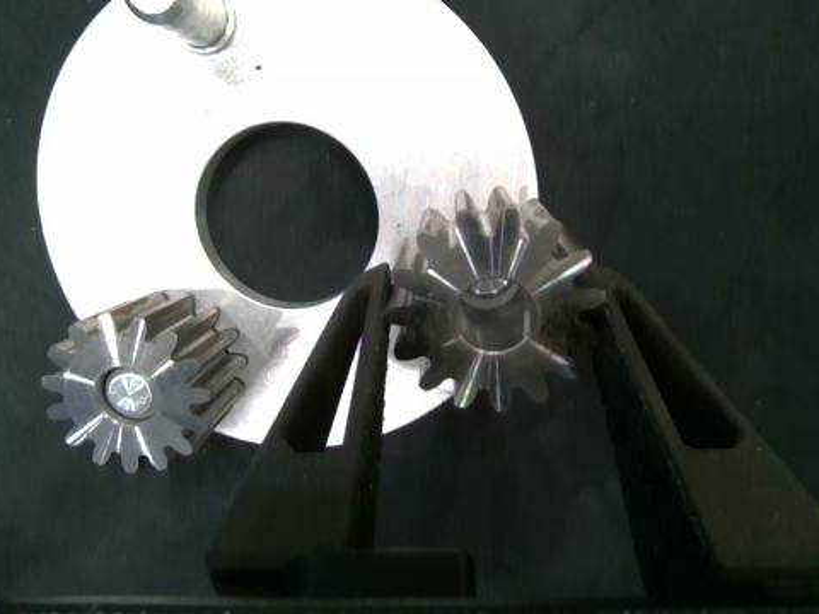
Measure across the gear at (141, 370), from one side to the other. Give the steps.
Actual size: about 3.9 cm
Opposite edges: (116, 307), (174, 451)
Size in pixels = sqrt((174 - 116)^2 + (451 - 307)^2) = 155 px
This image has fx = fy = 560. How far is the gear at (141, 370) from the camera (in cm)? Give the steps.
Depth = focal length * actual size / size in pixels = 560 * 3.9 / 155 = 14.1 cm
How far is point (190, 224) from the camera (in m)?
0.153
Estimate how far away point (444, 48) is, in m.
0.141
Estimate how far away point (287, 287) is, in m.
0.162
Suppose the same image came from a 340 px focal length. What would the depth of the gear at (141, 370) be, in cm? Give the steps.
Depth = focal length * actual size / size in pixels = 340 * 3.9 / 155 = 8.6 cm
